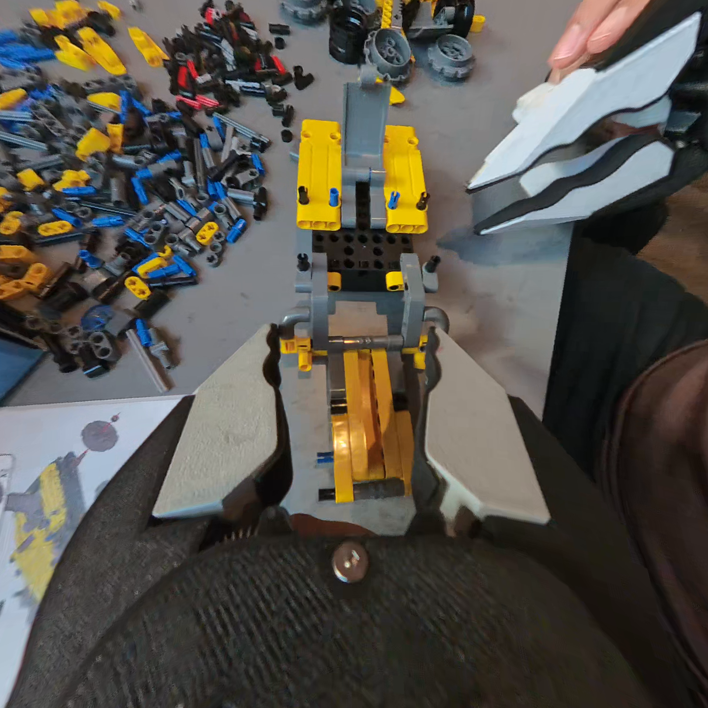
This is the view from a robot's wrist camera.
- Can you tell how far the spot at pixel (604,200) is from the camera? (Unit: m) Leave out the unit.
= 0.170
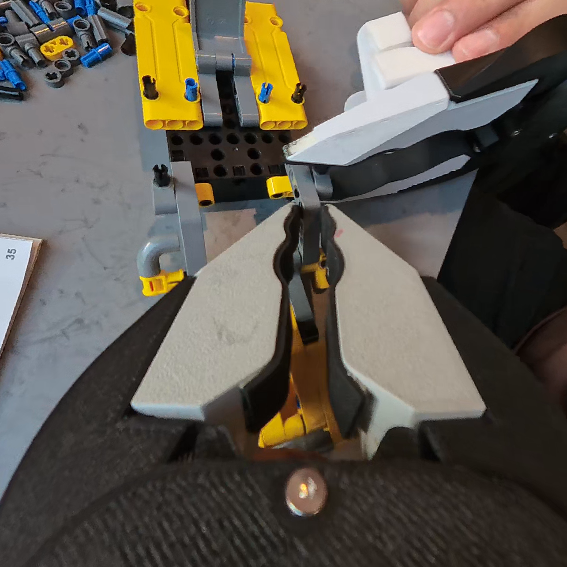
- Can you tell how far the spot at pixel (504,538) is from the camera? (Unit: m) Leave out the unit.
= 0.047
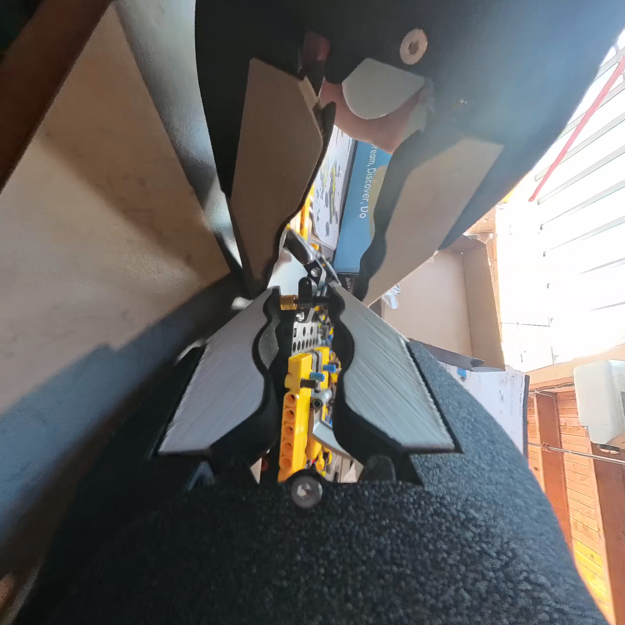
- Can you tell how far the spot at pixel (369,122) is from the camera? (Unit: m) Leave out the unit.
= 0.111
